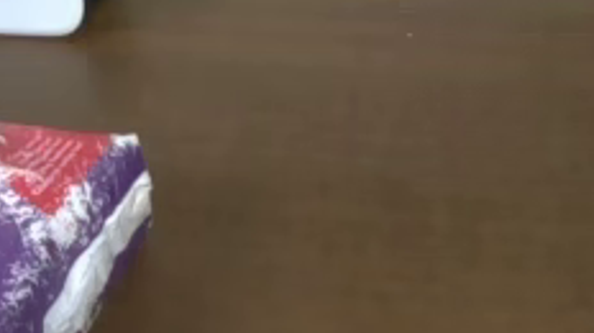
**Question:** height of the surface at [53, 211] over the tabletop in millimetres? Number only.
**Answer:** 55

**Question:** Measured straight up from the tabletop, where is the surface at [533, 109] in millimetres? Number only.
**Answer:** 0

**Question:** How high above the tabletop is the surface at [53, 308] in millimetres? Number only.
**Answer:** 38

